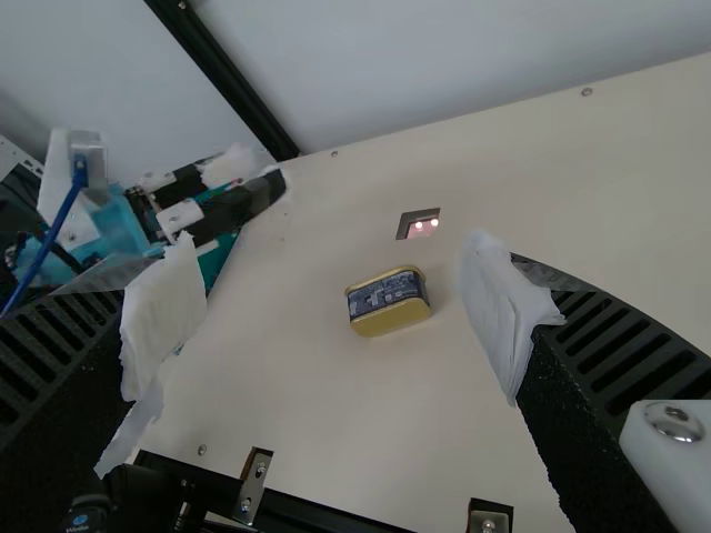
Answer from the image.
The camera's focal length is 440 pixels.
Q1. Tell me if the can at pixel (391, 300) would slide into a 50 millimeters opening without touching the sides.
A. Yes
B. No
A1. B

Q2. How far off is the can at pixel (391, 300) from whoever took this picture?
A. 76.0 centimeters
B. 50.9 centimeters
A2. B

